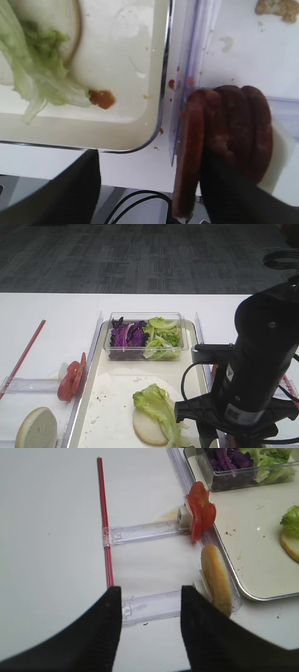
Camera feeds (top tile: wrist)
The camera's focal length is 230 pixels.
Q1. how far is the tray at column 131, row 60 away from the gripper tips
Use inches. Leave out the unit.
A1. 2.9

